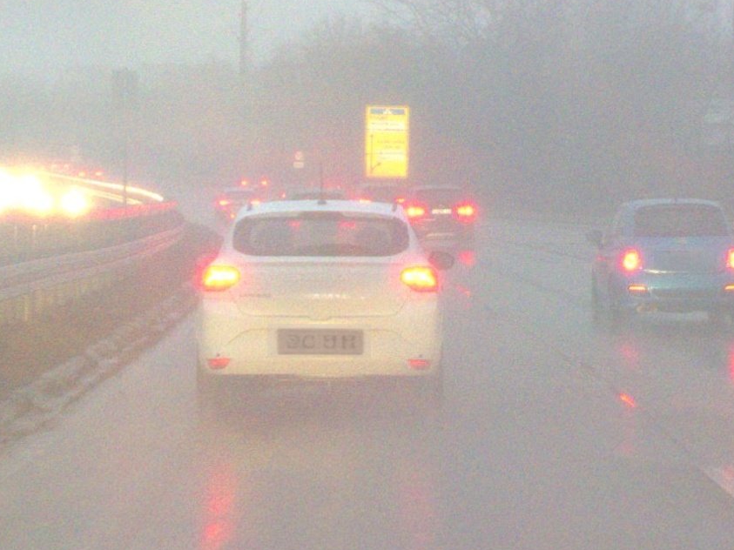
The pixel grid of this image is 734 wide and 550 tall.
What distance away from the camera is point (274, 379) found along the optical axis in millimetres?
19498

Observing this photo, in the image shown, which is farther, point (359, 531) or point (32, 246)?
point (32, 246)

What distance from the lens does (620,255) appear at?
3277 centimetres

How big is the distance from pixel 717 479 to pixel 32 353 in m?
9.55

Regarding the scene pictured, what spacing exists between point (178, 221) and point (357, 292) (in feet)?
4.16

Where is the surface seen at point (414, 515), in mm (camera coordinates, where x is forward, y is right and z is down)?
(19440, 306, 1554)

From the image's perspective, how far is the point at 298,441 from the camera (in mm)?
19438

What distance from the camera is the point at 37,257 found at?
30780mm

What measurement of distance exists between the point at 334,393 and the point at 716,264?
1390 cm

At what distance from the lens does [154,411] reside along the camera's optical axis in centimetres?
1946

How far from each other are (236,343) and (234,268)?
1.61 ft

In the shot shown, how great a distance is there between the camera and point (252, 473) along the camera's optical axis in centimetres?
1943

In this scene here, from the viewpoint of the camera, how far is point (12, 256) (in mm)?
29040

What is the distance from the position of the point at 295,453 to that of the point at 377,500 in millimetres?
616

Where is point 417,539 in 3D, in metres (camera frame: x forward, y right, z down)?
(19.46, 0.33, 1.71)

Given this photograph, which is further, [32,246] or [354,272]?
[32,246]

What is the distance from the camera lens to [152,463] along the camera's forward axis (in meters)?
19.4

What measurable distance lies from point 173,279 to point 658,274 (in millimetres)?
14124

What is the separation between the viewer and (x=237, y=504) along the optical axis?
19520 mm

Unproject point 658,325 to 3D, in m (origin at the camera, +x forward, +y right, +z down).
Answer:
(32.84, 3.22, 0.55)
